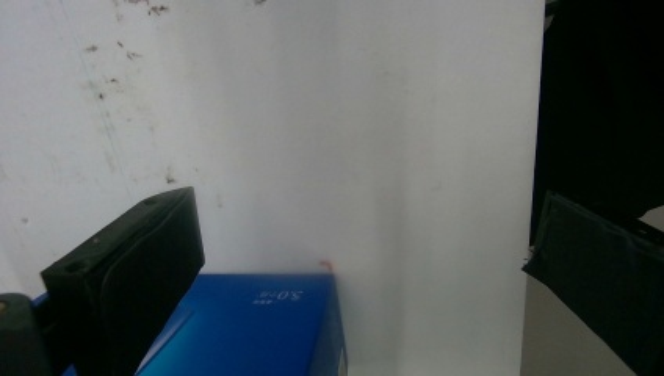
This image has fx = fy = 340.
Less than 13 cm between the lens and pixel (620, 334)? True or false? True
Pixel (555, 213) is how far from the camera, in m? 0.082 m
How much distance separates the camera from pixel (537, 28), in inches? 7.5 in
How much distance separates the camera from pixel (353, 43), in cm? 20.7 cm
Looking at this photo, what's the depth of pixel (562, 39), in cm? 29.3 cm
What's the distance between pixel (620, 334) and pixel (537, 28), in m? 0.181 m
